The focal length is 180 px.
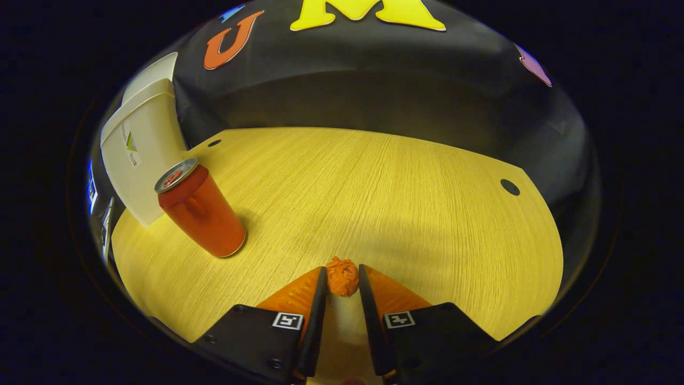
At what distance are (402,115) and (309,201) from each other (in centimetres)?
32.1

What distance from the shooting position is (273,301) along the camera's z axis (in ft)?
0.27

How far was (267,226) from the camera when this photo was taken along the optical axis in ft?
0.65

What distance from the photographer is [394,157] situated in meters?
0.32

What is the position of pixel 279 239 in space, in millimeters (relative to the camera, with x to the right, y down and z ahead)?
(-74, 56, 183)

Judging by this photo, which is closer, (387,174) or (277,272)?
(277,272)

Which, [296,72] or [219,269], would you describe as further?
[296,72]

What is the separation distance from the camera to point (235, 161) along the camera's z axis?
0.33 m

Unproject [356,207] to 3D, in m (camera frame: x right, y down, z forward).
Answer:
(0.017, 0.015, 0.220)

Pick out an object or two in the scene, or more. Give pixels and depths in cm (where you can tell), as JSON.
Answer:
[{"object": "wooden table", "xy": [374, 192], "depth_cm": 24.0}, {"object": "red pop can", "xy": [200, 209], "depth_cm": 11.4}, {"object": "bin", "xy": [140, 155]}, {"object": "orange crumpled paper", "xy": [342, 276], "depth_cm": 13.2}]

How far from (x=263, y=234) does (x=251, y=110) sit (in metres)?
0.50

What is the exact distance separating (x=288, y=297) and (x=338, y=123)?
455 mm

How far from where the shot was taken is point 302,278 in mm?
122

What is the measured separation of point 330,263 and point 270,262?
6.9cm

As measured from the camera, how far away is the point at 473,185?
0.813 ft

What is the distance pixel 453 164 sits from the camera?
11.93 inches

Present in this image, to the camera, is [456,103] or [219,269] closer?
[219,269]

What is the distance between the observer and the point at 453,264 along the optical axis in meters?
0.15
